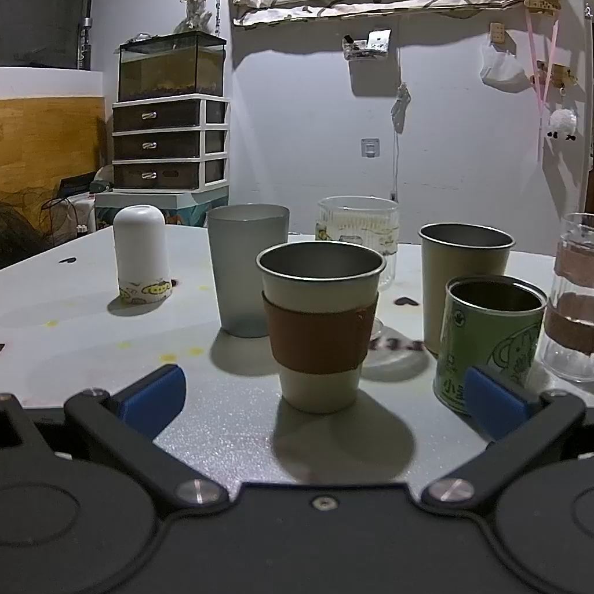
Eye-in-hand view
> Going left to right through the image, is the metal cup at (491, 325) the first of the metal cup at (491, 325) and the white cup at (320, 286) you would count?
no
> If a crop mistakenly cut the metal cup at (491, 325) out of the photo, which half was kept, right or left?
left
